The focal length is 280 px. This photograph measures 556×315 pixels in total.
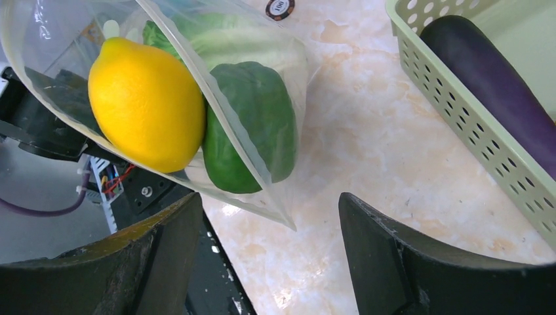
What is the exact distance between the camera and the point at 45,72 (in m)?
0.165

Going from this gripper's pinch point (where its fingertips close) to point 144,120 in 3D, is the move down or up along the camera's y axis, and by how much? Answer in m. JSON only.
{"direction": "up", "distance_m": 0.043}

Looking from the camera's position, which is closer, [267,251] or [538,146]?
[538,146]

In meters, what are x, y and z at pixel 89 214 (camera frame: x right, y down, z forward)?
(-0.266, 0.078, 0.396)

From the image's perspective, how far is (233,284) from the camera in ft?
0.957

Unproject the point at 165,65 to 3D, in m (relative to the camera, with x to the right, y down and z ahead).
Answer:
(-0.067, -0.056, 0.167)

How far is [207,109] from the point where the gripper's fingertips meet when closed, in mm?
77

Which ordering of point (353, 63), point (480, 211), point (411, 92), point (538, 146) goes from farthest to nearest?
point (353, 63) → point (411, 92) → point (480, 211) → point (538, 146)

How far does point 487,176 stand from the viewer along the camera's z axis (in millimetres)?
231

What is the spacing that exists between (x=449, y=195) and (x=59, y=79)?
0.297 meters

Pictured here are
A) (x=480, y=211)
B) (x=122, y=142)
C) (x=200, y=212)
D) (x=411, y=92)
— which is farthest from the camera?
(x=411, y=92)

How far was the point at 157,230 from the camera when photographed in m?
0.093

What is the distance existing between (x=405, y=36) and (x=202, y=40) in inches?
6.29

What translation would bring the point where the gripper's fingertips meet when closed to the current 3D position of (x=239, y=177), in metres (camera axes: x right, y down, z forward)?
(-0.022, -0.008, 0.041)

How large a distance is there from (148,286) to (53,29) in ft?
0.584

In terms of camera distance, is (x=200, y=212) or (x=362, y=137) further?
(x=362, y=137)

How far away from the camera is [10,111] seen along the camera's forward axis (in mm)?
266

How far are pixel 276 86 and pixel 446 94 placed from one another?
0.132 m

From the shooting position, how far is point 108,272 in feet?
0.208

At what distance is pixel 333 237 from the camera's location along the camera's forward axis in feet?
0.873

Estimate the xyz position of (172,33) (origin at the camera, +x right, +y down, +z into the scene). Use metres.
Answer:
(-0.061, -0.072, 0.161)

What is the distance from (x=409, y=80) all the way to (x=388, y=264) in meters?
0.240

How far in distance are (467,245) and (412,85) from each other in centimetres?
15.1

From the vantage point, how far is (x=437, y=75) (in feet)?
0.683

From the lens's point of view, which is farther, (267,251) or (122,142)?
(267,251)

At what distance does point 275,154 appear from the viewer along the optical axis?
199 millimetres

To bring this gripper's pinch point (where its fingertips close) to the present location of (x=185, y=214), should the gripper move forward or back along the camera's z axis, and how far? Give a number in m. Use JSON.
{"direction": "back", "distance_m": 0.031}
